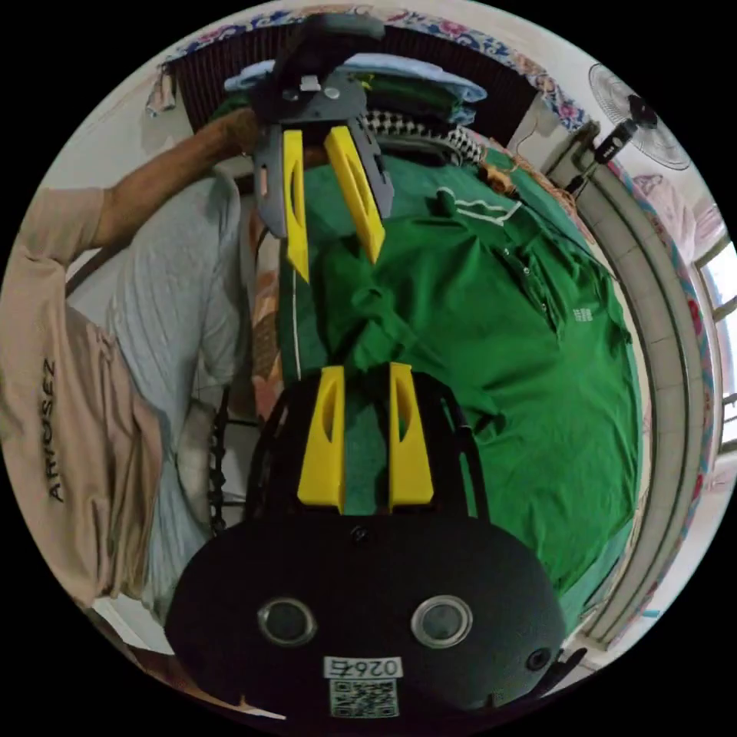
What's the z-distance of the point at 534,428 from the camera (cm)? 23.1 cm
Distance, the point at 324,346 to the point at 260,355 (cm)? 8.4 cm
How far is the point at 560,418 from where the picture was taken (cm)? 24.0 cm
